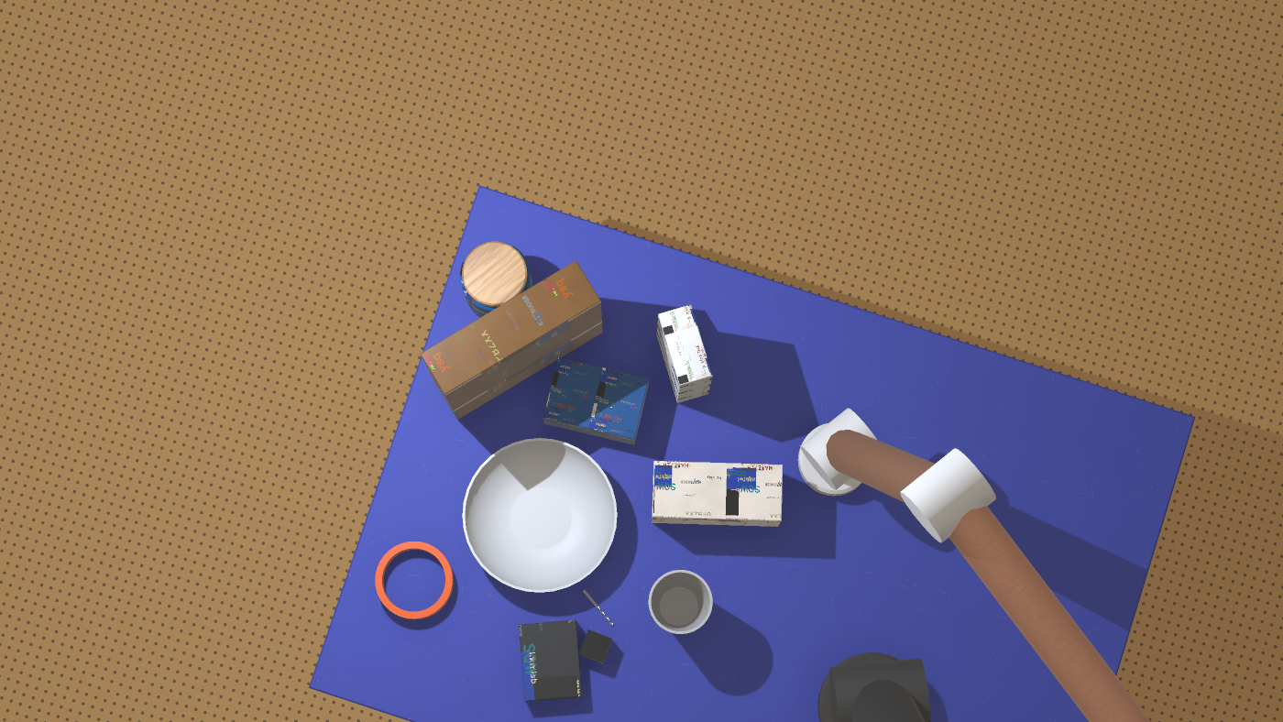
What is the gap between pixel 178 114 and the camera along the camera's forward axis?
170.10 inches

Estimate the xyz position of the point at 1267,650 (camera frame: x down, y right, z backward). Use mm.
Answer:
(407, 880, -4230)

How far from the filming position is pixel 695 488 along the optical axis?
3.554 meters

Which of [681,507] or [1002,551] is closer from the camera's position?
[1002,551]

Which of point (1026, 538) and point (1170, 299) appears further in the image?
point (1170, 299)

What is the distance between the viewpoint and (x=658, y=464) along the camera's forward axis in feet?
11.672

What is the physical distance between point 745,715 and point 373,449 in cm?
87.5

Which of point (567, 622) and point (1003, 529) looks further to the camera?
point (567, 622)

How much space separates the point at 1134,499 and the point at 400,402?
44.50 inches

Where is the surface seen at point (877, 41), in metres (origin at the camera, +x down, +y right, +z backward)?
(-0.460, 0.340, -4.340)

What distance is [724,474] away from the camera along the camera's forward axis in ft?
11.669

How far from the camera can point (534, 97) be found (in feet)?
14.195

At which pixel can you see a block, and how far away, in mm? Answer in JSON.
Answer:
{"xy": [596, 646], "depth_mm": 3589}

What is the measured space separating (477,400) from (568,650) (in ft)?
1.038

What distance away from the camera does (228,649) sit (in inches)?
166.22

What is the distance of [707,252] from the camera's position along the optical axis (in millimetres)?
4299

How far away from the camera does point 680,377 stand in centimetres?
348.0

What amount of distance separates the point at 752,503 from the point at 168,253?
1142 millimetres
